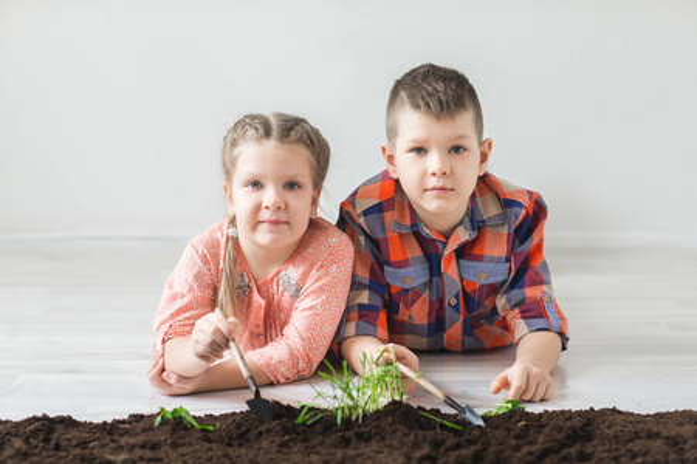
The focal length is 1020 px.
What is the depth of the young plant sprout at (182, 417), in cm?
191.2
